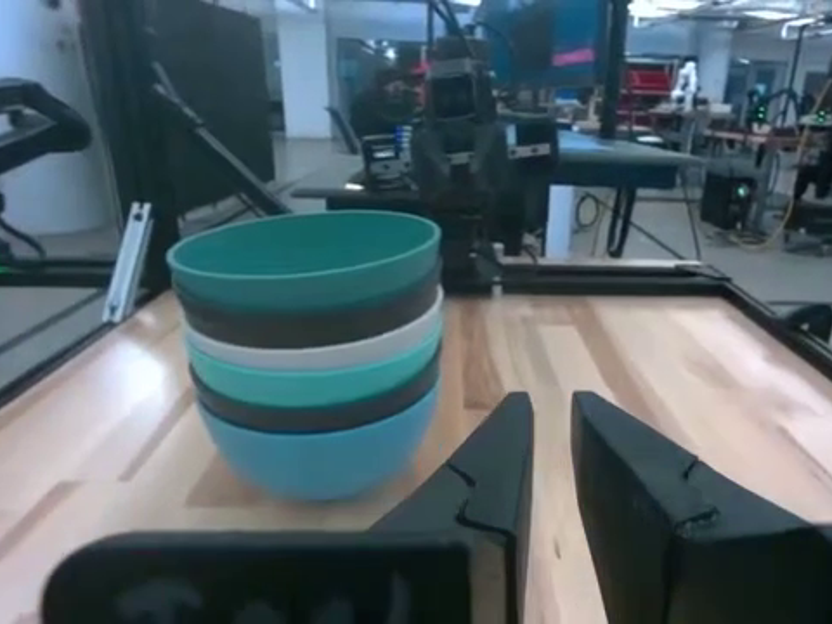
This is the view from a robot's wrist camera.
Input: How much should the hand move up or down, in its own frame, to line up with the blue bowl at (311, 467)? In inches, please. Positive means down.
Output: 5.0
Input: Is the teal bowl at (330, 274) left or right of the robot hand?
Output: left
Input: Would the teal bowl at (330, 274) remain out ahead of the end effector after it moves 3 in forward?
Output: Yes.
